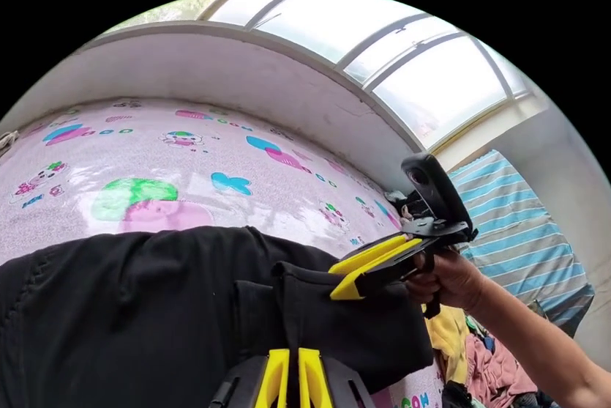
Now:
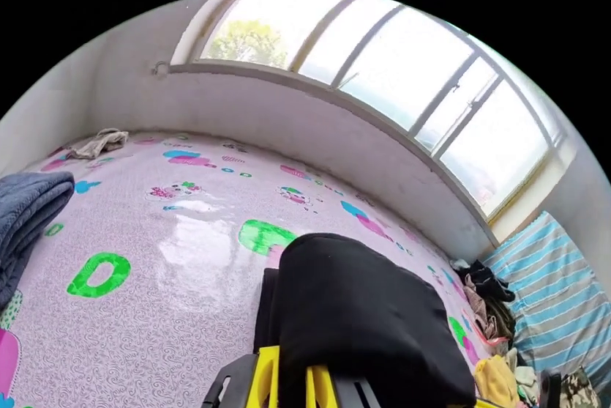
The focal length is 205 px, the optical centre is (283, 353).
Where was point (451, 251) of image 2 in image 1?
[385, 183]
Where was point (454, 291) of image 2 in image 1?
[388, 222]
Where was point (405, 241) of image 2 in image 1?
[329, 172]
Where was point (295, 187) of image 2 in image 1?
[188, 129]
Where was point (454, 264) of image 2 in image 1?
[389, 196]
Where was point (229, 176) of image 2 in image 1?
[105, 138]
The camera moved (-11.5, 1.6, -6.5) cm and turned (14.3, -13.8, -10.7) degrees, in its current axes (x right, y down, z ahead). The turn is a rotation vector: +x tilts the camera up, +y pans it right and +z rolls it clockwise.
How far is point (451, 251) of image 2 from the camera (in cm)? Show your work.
In image 1: (385, 183)
Lens distortion: too large to triangulate
Depth ≈ 134.5 cm
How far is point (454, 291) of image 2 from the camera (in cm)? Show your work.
In image 1: (388, 222)
Lens distortion: too large to triangulate
Depth ≈ 91.7 cm
